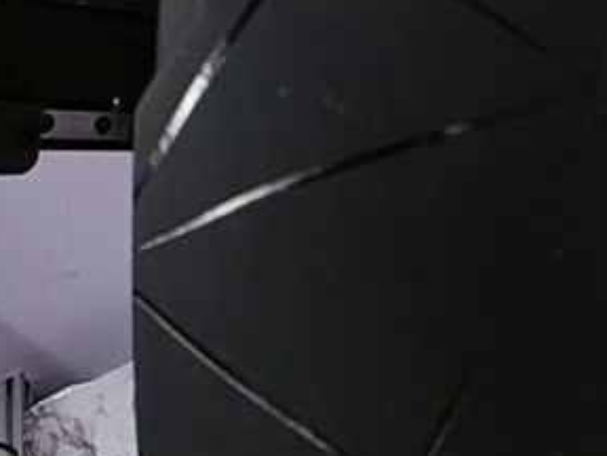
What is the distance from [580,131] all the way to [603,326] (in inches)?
0.70

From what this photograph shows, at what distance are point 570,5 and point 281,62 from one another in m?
0.027

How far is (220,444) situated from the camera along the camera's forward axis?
0.068 meters

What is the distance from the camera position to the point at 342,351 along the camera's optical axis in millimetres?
65

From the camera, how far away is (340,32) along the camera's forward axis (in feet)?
0.210

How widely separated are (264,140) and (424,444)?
31mm

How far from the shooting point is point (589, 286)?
2.43 inches

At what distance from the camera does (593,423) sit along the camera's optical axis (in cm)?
6.2

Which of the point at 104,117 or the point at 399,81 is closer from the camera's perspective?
the point at 399,81

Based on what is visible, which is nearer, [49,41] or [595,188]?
[595,188]

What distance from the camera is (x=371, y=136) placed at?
6.4cm

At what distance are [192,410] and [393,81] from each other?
0.036 meters

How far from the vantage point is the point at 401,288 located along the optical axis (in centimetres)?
6.3

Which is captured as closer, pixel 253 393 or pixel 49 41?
pixel 253 393

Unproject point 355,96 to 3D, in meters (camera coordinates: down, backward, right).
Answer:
(-0.012, -0.064, 0.005)

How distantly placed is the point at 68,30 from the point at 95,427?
19.39 inches

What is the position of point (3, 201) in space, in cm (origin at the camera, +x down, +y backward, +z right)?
(-2.5, -62.5, -27.3)

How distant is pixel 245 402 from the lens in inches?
2.65

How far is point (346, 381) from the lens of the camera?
0.212 feet

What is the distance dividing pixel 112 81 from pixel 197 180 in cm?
15.0

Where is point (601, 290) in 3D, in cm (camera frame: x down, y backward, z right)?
(0.6, -6.2, 2.7)
